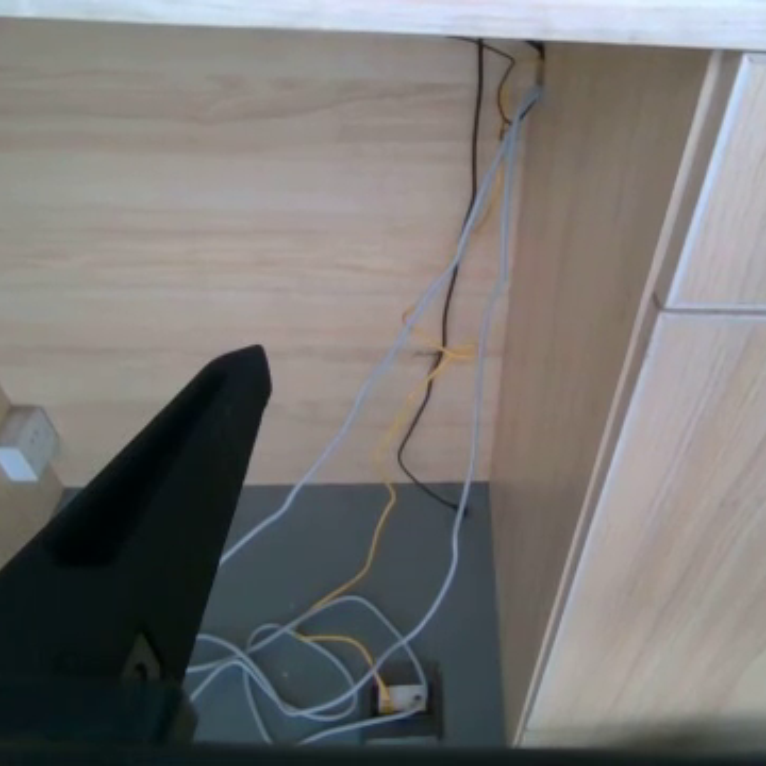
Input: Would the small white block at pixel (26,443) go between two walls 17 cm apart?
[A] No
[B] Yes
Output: B
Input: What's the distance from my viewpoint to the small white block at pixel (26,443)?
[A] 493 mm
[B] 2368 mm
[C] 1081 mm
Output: C
